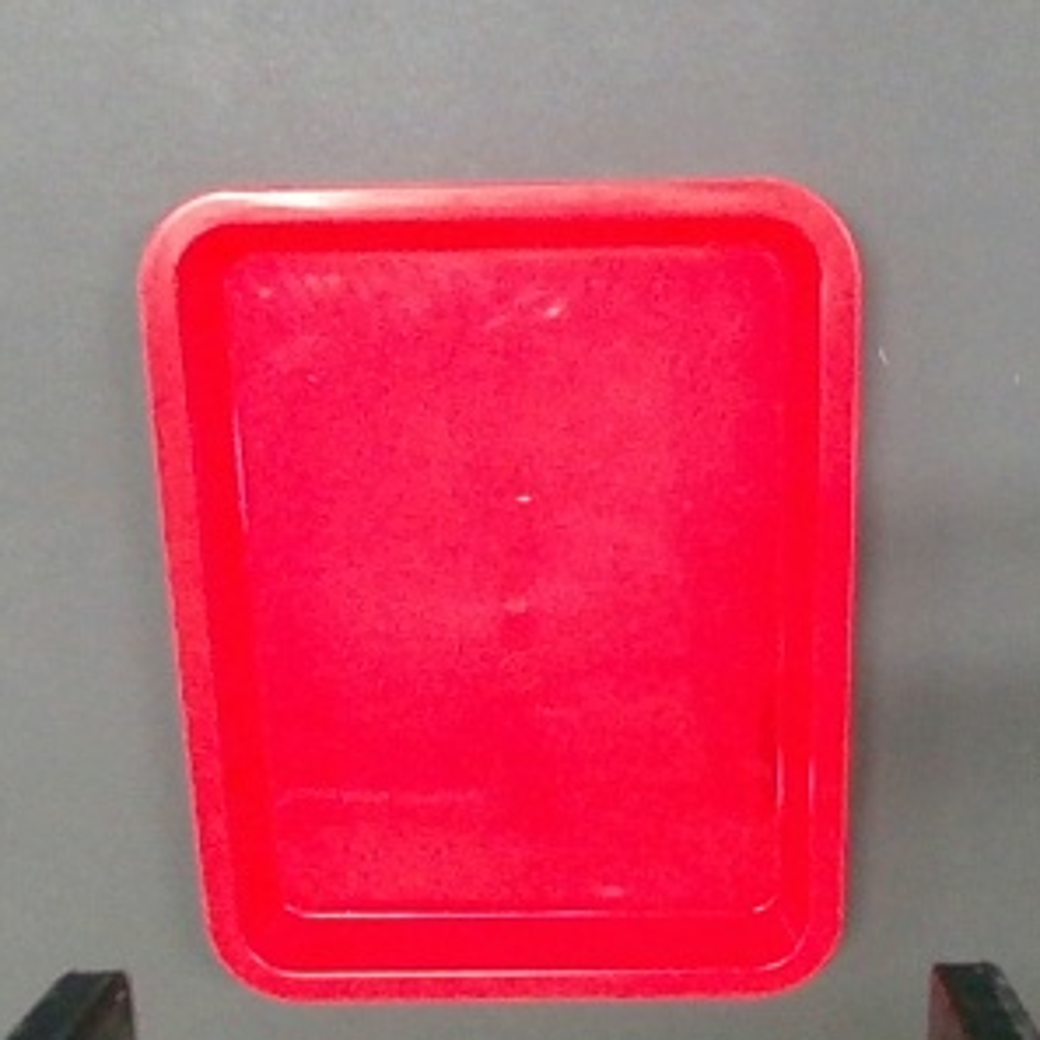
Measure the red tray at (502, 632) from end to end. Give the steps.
Actual size ≈ 33.4 cm
Edge pixels: (500, 187), (514, 1000)
Size in pixels = sqrt((514 - 500)^2 + (1000 - 187)^2) = 813 px
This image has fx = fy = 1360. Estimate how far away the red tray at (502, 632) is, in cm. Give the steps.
Depth = focal length * actual size / size in pixels = 1360 * 33.4 / 813 = 55.9 cm
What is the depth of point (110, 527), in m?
0.552
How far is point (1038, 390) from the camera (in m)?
0.535
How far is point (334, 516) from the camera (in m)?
0.549
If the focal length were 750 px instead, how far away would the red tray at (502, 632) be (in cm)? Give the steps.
Depth = focal length * actual size / size in pixels = 750 * 33.4 / 813 = 30.8 cm
